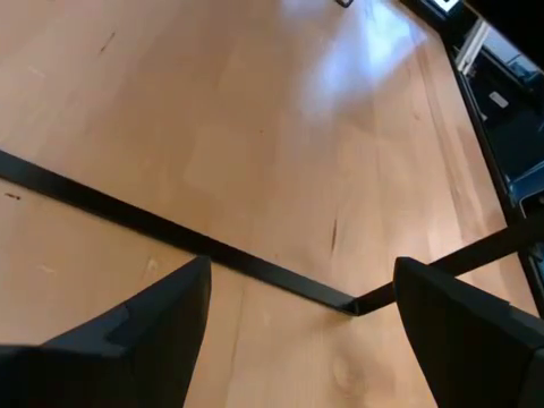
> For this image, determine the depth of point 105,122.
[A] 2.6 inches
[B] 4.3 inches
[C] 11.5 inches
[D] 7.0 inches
[D] 7.0 inches
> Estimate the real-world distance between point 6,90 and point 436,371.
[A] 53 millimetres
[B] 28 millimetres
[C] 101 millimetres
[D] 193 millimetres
[D] 193 millimetres
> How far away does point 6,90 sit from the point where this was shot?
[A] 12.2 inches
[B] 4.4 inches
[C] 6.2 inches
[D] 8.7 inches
[C] 6.2 inches
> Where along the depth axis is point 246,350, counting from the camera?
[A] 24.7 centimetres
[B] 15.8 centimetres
[B] 15.8 centimetres
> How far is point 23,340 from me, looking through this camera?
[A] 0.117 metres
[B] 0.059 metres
[A] 0.117 metres
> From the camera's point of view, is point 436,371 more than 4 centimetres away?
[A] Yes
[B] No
[A] Yes
